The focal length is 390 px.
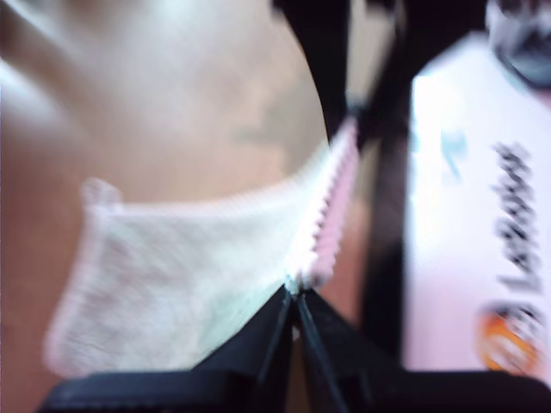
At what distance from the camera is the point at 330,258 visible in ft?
0.438

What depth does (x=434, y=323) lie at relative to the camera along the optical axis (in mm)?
257

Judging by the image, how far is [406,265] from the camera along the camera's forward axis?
27.8cm

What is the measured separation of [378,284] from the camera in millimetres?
276

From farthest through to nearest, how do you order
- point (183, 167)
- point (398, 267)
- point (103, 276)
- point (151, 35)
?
point (151, 35)
point (183, 167)
point (103, 276)
point (398, 267)

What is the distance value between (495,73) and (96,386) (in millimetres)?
375

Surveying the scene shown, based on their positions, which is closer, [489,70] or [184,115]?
[489,70]

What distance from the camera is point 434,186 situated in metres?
0.301

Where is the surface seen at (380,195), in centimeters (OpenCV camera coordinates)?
(7.8, -1.2, 30.5)

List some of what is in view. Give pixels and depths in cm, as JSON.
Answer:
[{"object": "cloth", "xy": [173, 268], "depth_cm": 30.3}, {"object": "hem", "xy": [327, 216], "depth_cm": 14.3}]

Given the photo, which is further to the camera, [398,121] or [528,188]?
[398,121]

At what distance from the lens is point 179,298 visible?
0.947ft

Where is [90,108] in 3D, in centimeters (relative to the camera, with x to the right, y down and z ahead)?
(-20.2, -10.9, 41.6)

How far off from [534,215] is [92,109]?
0.417m

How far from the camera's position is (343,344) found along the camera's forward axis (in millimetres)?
89

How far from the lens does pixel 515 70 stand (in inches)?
12.98

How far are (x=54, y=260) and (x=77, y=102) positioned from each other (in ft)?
0.602

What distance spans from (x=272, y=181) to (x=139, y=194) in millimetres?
122
